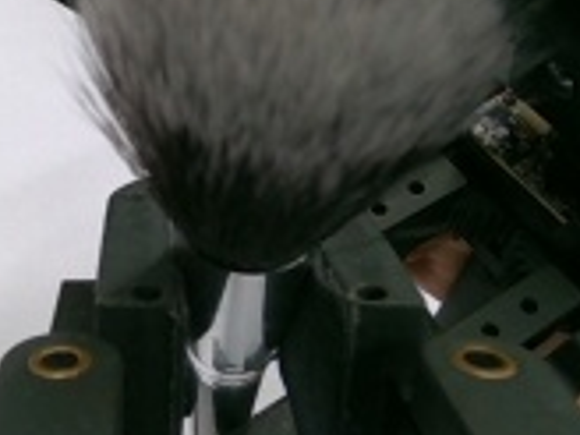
In the depth comparison of point (549, 100) and point (86, 164), the closer one is point (549, 100).
Straight-line distance, point (532, 139) to point (277, 65): 13 centimeters.
The vector from point (454, 295) to point (86, 164) has a length of 24 centimeters.
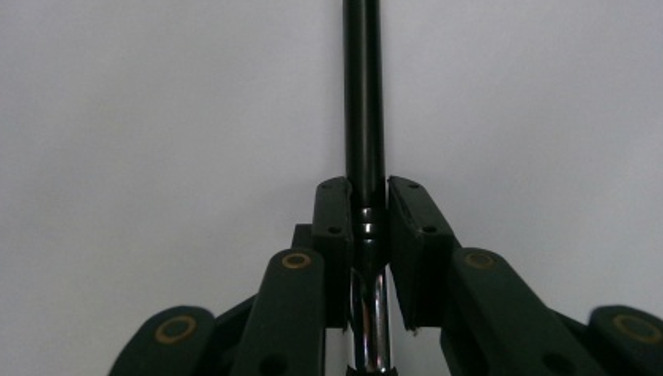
Straight-line distance, point (21, 135) to point (238, 134): 7 centimeters.
The vector from point (548, 161) to point (603, 283) has a length of 4 centimeters.
